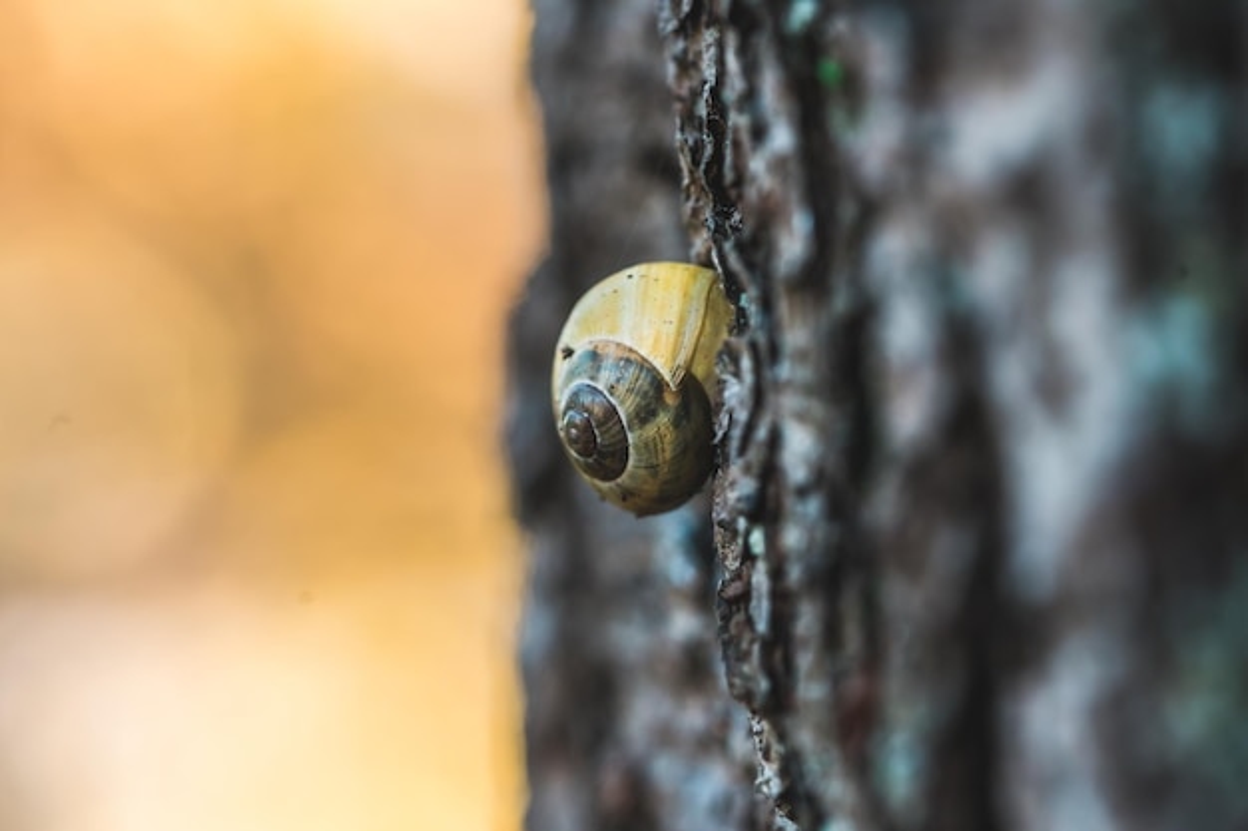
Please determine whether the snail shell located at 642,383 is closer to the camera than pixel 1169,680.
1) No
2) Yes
1

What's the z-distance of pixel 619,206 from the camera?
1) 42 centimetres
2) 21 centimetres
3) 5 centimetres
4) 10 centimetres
2

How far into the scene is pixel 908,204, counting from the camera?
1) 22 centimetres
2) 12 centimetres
2

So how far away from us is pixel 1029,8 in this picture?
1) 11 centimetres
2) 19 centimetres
1

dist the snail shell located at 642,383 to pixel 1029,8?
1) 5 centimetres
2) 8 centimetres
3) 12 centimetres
1

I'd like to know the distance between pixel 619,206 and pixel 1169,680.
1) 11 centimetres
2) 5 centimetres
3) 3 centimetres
1

